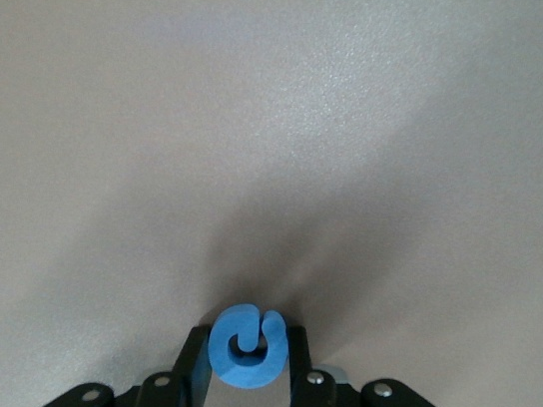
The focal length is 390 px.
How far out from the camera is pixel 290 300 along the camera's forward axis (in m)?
0.155

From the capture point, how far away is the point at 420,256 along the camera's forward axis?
0.151 metres

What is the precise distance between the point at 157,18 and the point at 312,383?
0.142 meters

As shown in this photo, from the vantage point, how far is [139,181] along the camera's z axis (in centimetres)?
15.5

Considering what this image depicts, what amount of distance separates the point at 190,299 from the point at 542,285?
0.140 meters

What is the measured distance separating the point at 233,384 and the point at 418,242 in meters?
0.091

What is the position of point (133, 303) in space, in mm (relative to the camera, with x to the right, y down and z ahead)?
(-57, 41, 158)

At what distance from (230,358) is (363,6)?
0.144m

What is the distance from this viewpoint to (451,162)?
0.148 meters

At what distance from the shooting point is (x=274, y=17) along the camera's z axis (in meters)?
0.147

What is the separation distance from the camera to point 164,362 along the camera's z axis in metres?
0.159

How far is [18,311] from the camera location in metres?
0.161

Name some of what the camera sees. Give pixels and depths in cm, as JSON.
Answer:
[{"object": "blue letter", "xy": [246, 349], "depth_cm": 14.9}]

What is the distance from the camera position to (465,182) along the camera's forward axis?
148 mm

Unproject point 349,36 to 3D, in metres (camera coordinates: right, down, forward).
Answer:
(0.030, -0.064, 0.147)
